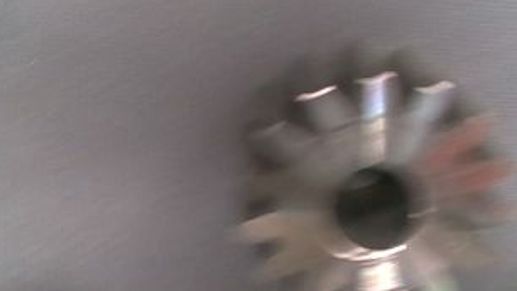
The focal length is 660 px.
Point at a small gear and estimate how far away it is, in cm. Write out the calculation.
Pixel: (421, 198)
Edge pixels: (253, 171), (495, 197)
Apparent span = √((495 - 253)² + (197 - 171)²) = 243 px
Real span ≈ 4.4 cm
Distance = focal length × real span / apparent span = 660 × 4.4 / 243 = 12.0 cm
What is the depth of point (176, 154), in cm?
11.6
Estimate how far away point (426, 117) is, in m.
0.11
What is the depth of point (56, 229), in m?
0.12
